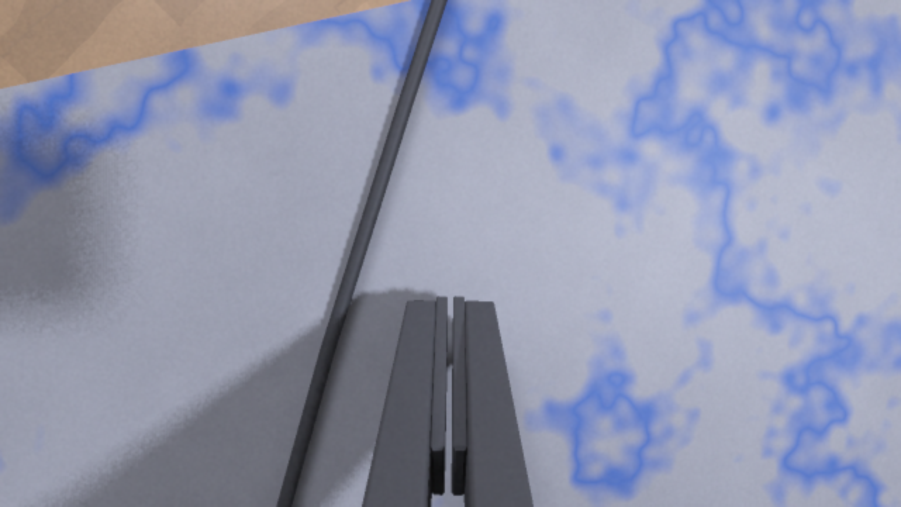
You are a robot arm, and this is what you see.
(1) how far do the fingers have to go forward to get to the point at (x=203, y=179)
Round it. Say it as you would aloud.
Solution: Two centimetres.
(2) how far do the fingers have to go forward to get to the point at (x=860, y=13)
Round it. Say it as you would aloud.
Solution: Six centimetres.
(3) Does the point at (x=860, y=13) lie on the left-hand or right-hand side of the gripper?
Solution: Right.
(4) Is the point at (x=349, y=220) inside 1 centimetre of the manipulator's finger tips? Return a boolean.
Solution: False
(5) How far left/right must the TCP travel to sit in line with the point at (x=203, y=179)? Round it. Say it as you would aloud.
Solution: Five centimetres left.
